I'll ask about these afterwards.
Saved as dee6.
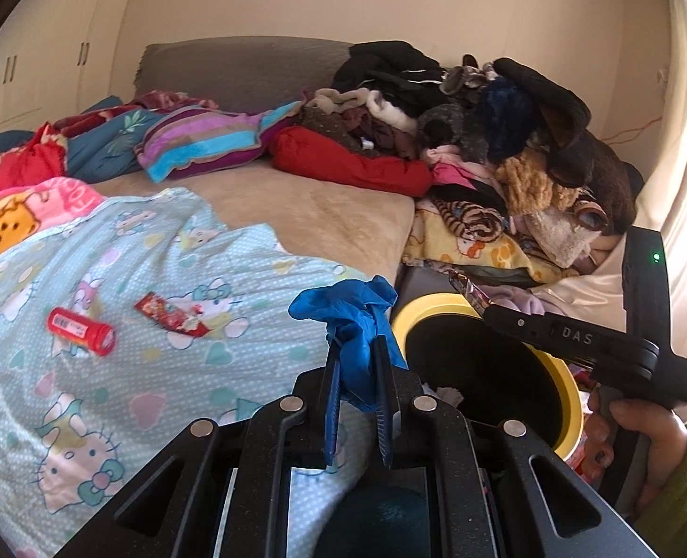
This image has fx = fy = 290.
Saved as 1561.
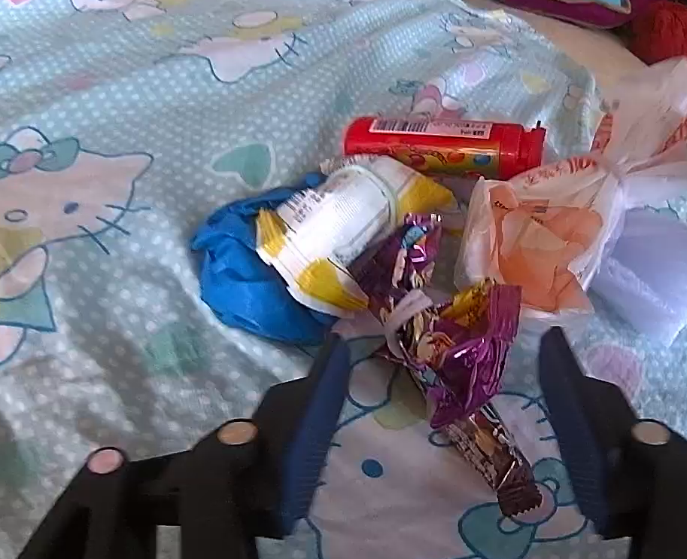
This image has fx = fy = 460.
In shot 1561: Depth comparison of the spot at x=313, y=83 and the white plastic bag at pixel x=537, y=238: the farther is the spot at x=313, y=83.
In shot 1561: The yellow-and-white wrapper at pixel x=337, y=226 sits six inches from the camera.
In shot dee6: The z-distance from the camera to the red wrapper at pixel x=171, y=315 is ten inches.
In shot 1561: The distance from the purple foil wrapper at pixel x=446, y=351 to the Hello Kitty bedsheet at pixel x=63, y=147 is eight inches.
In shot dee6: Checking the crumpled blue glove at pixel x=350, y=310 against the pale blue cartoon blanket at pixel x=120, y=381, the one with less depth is the crumpled blue glove.
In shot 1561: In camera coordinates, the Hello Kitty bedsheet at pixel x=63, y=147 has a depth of seven inches.
